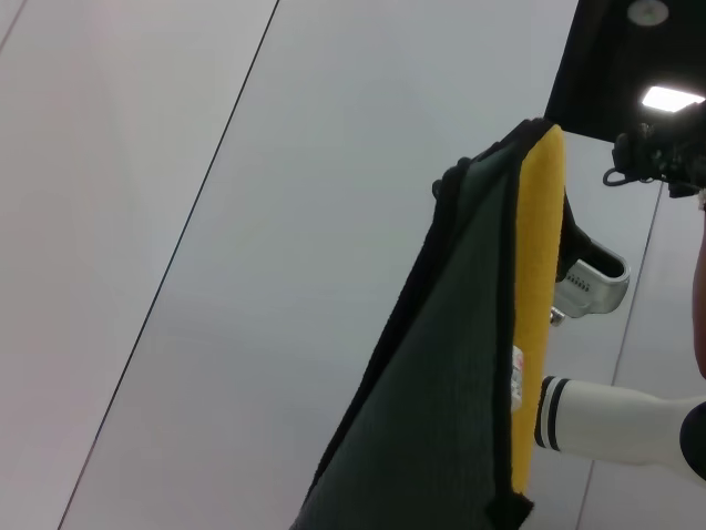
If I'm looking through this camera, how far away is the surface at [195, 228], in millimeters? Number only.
809

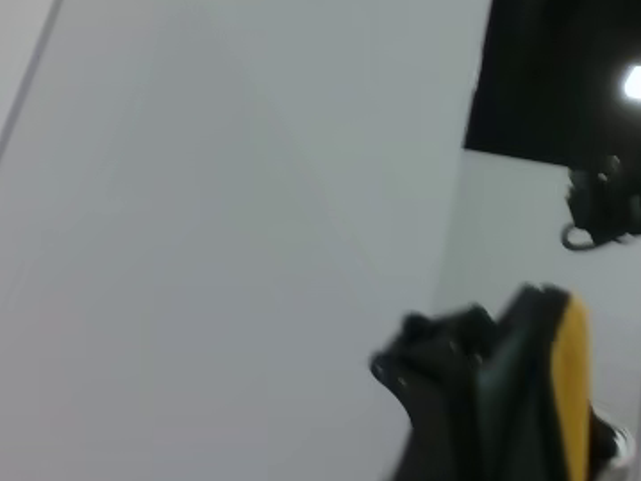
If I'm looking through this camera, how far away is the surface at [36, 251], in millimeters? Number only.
855

